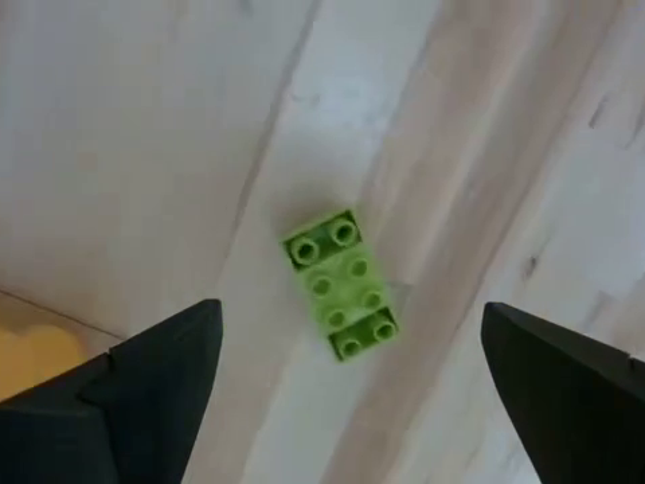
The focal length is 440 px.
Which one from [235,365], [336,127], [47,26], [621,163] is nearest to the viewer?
[47,26]

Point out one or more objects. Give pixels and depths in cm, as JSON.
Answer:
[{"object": "green brick", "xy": [341, 285], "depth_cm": 17.4}, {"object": "tabletop", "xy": [85, 148], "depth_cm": 15.4}]

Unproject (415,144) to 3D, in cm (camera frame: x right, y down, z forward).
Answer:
(3.9, -4.1, 18.7)

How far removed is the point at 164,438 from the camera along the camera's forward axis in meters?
0.074

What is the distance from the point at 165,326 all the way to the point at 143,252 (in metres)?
0.093

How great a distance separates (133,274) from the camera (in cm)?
17.2

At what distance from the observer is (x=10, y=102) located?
0.472ft

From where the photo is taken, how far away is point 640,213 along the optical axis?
231 millimetres

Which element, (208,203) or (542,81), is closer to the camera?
(208,203)

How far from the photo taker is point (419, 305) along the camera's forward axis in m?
0.212

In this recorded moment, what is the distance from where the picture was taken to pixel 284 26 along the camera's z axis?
15.9cm

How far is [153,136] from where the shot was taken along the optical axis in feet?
0.521

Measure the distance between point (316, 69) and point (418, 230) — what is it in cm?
8.3

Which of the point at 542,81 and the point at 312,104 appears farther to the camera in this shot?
the point at 542,81

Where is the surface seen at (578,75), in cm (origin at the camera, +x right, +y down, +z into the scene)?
(11.4, -7.4, 19.6)

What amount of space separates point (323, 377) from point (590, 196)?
0.523ft

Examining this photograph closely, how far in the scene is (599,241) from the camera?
0.230 m

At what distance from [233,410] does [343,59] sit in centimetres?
16.1
